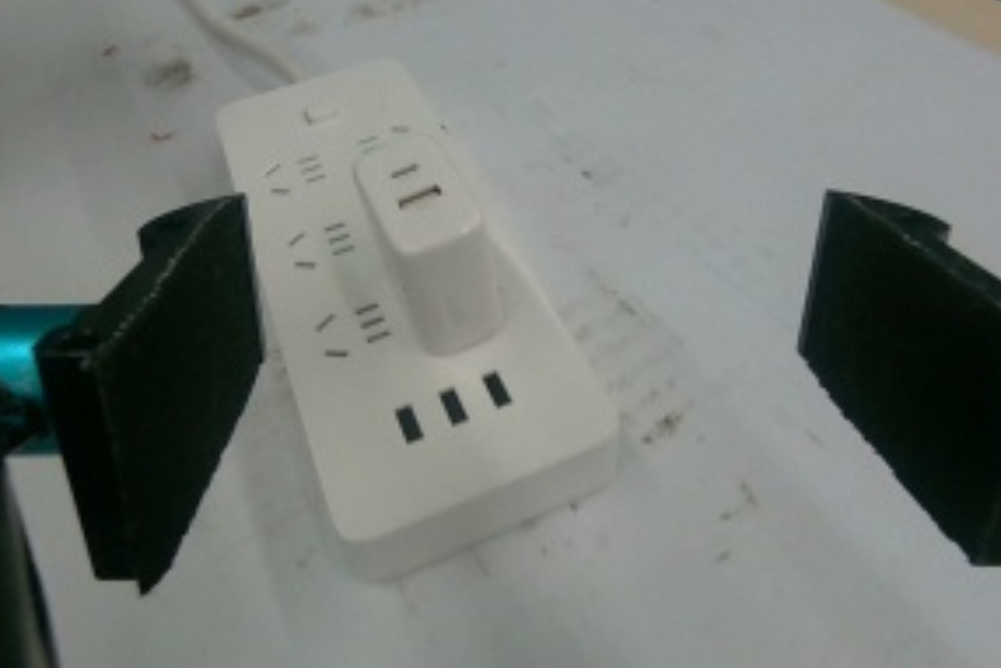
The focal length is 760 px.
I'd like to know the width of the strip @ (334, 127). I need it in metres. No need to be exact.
I'd put it at 0.08 metres.

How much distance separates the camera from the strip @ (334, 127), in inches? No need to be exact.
Around 13 inches.

